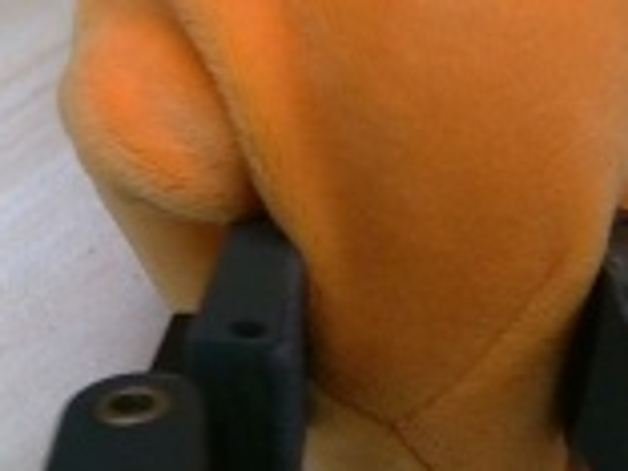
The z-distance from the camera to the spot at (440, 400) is 9.5 centimetres.
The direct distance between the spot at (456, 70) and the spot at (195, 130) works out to 3.0 centimetres.
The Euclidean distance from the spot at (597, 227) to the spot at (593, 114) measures 1.2 centimetres.
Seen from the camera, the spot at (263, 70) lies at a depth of 9.0 centimetres.
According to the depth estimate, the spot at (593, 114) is 8.4 centimetres from the camera.
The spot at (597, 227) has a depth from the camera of 8.8 centimetres.
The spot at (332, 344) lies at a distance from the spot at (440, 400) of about 1.3 centimetres.
